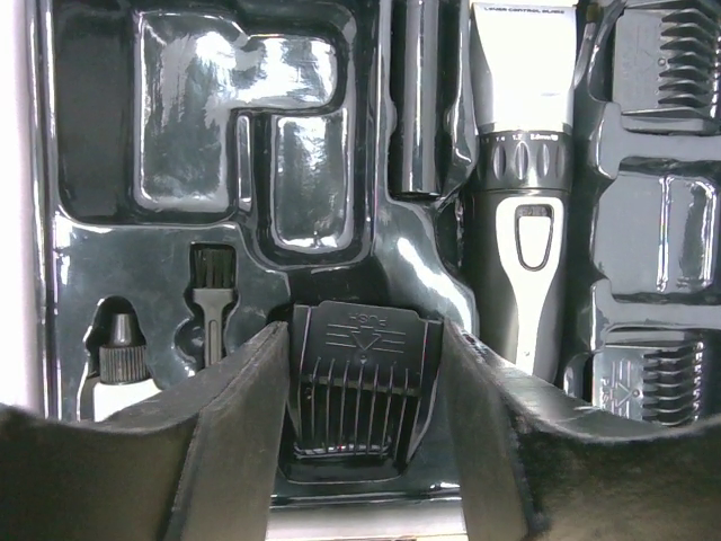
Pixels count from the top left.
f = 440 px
The distance between the camera and the brush at (x=208, y=298) comes out to fifteen centimetres.
When the spot at (x=211, y=64) and the black guide comb at (x=363, y=384) are compared by camera distance, the farther is the spot at (x=211, y=64).
Of the spot at (x=231, y=89) and the small bottle at (x=118, y=361), the one with the larger depth is the spot at (x=231, y=89).
Seen from the camera, the slim black clipper at (x=521, y=225) lies at a depth of fifteen centimetres.
